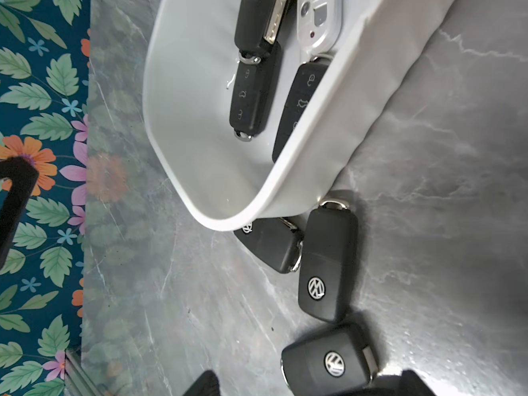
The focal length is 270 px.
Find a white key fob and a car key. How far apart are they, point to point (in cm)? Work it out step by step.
White key fob: at (318, 24), depth: about 16.7 cm
Car key: at (329, 365), depth: about 15.4 cm
Gap across the image: about 19.3 cm
Depth gap = 16.7 - 15.4 = 1.3 cm
Straight-line distance = sqrt(gap across the image^2 + depth gap^2) = sqrt(19.3^2 + 1.3^2) = 19.3 cm
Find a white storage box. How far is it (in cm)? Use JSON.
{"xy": [190, 38], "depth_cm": 19.5}
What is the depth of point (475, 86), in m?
0.13
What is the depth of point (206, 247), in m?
0.26
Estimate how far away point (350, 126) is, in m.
0.13
